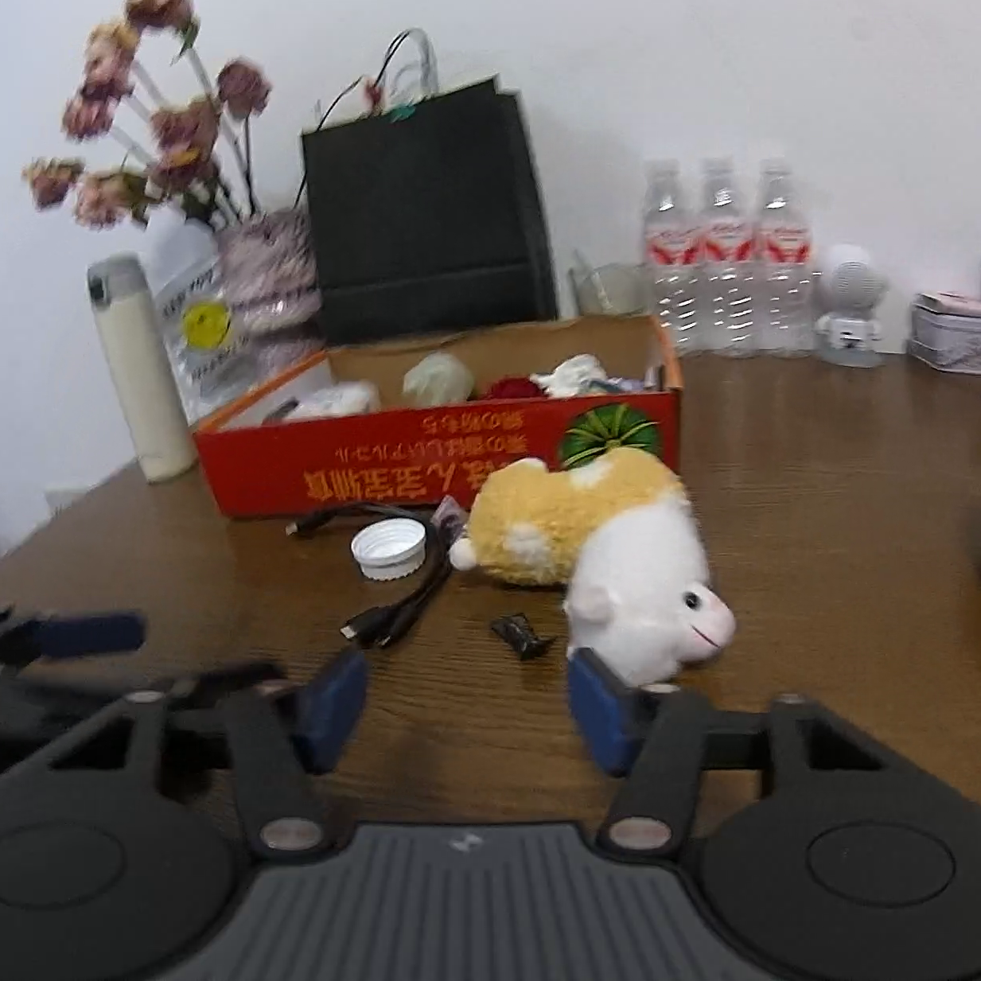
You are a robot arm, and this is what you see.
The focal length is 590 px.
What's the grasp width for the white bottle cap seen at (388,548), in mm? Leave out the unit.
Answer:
39
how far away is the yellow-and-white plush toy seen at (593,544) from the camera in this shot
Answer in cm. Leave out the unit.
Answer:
23.5
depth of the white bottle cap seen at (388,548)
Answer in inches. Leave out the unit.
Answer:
12.2
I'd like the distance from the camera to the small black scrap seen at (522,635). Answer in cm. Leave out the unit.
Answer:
24.4
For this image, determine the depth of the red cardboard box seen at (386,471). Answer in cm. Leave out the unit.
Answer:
36.0
